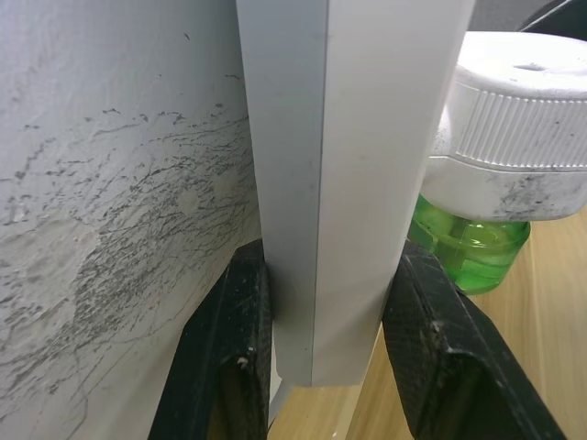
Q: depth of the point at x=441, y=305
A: roughly 6.3 cm
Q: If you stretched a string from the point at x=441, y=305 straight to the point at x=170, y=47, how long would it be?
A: roughly 7.0 cm
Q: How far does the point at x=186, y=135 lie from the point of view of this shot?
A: roughly 8.2 cm
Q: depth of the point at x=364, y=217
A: roughly 6.5 cm
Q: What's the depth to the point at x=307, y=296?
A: roughly 7.9 cm
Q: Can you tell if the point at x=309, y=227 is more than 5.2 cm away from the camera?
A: yep
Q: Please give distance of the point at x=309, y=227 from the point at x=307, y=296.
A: roughly 1.9 cm
